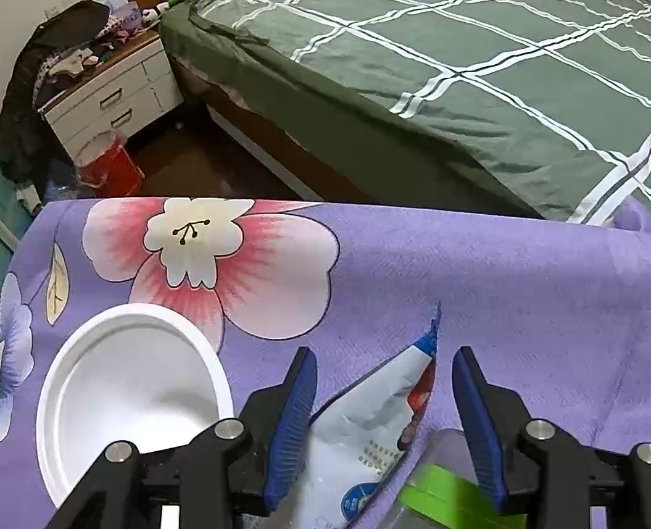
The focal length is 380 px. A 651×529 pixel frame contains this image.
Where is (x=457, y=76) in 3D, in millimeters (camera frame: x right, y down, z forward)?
(216, -323, 565)

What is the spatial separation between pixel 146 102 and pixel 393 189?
1287 millimetres

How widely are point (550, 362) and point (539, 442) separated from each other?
0.299 ft

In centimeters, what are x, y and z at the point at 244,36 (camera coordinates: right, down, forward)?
(-23.7, -60.2, 86.9)

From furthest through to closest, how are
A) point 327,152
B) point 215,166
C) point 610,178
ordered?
1. point 215,166
2. point 327,152
3. point 610,178

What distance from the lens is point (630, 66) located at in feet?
1.84

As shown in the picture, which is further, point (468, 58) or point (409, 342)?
point (468, 58)

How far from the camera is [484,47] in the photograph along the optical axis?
63.6 centimetres

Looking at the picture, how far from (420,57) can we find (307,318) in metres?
0.64

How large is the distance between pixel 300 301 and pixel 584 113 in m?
0.58

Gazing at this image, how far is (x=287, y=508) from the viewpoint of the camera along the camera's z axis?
0.12 m

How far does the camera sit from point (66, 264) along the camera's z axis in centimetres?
21.0

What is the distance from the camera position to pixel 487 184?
47.0 centimetres

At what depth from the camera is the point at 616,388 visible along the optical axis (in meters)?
0.12

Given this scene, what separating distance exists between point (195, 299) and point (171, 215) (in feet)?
0.16

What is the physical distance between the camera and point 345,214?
17.6cm

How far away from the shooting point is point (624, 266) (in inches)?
5.33

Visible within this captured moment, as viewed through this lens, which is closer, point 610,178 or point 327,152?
point 610,178

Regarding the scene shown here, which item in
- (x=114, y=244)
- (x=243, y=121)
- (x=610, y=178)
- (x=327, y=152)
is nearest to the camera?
(x=114, y=244)

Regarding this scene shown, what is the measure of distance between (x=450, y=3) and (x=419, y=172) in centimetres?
65.3

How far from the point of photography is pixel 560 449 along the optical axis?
5.9 cm

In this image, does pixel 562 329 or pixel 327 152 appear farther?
pixel 327 152

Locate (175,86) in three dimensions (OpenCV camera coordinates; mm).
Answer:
(-676, -756, 1433)
